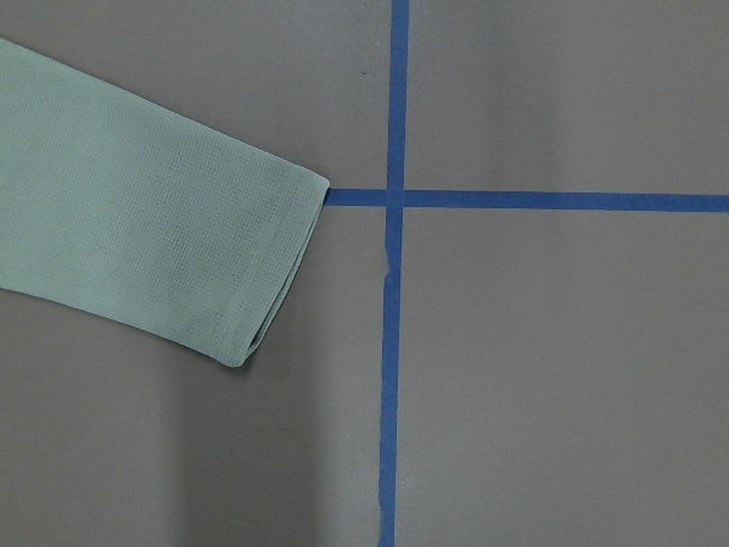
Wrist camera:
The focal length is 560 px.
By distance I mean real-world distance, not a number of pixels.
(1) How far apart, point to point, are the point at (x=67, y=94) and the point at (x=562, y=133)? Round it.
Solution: Approx. 29 cm
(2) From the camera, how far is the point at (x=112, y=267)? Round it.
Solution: Approx. 34 cm
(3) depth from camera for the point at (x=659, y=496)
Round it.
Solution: Approx. 33 cm
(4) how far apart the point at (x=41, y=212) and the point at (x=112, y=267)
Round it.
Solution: Approx. 5 cm
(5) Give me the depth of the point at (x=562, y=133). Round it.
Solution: Approx. 33 cm
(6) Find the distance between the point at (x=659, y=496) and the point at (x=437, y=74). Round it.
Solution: Approx. 28 cm
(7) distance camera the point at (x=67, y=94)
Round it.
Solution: Approx. 33 cm
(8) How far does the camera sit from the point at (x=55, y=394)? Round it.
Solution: Approx. 34 cm
